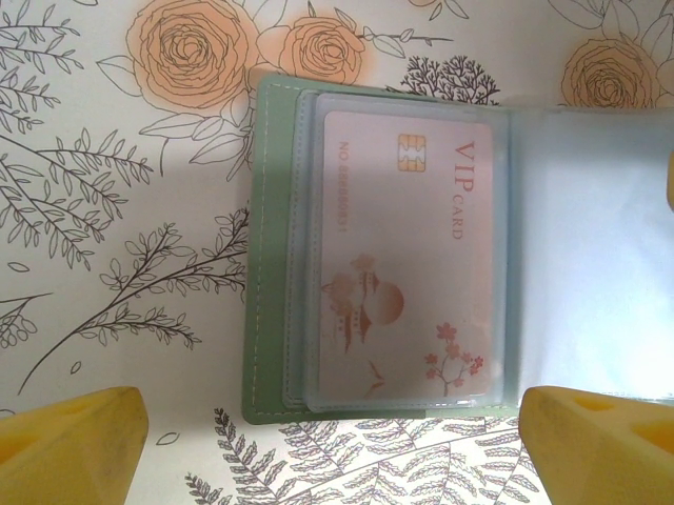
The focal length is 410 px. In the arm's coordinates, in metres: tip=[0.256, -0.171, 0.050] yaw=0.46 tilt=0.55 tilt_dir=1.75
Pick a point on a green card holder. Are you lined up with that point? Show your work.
Green card holder: pixel (263, 262)
Spot straight below the gripper: (332, 378)
Error right in the image ≈ -0.020 m
Error up in the image ≈ 0.034 m
Image right, in the arm's axes = (cos(yaw), sin(yaw)) = (cos(0.46), sin(0.46)) = (0.896, 0.444)
Image up, in the arm's axes = (-sin(yaw), cos(yaw)) = (-0.444, 0.896)
Move = error right × image right + error up × image up = -0.020 × (0.896, 0.444) + 0.034 × (-0.444, 0.896) = (-0.033, 0.022) m
New position = tip + move = (0.256, -0.171) + (-0.033, 0.022) = (0.223, -0.149) m
Length of the move = √((-0.033)² + 0.022²) = 0.040 m
Lined up (within 0.02 m)? 0.040 ≥ 0.02, so no
